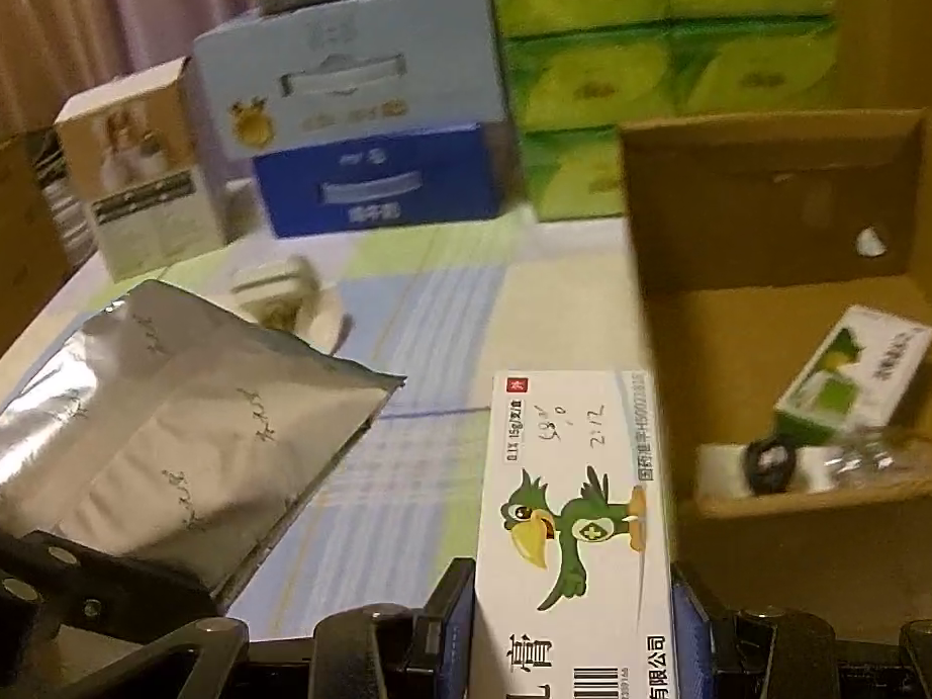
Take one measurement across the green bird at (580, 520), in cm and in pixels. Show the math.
Actual size: about 2.5 cm
Opposite edges: (516, 547), (643, 496)
Apparent size = sqrt((643 - 516)^2 + (547 - 496)^2) = 137 px
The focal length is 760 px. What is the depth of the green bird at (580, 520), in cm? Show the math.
Depth = focal length * actual size / apparent size = 760 * 2.5 / 137 = 13.9 cm
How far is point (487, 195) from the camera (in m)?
0.631
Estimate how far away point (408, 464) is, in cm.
41.5
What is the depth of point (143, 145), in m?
0.585
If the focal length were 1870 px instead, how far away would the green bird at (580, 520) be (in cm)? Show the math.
Depth = focal length * actual size / apparent size = 1870 * 2.5 / 137 = 34.1 cm
